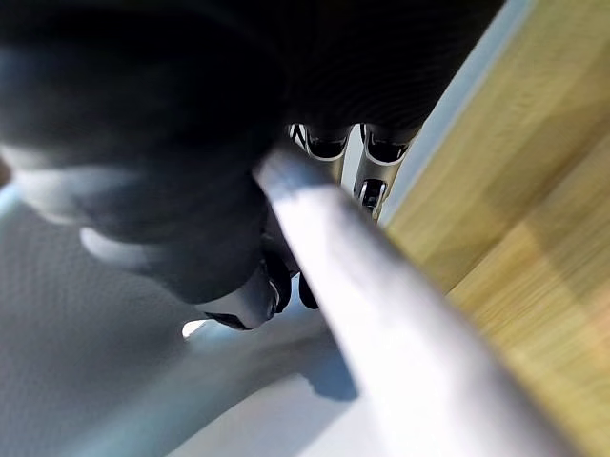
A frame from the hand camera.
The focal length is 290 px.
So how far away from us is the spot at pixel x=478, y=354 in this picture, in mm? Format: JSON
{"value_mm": 37}

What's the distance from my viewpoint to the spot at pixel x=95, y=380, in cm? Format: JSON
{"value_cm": 10.2}

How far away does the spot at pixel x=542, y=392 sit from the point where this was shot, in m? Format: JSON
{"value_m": 0.131}

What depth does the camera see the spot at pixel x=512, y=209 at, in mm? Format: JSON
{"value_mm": 173}

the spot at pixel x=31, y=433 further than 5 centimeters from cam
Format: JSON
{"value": true}

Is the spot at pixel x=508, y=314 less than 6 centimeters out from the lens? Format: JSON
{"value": false}

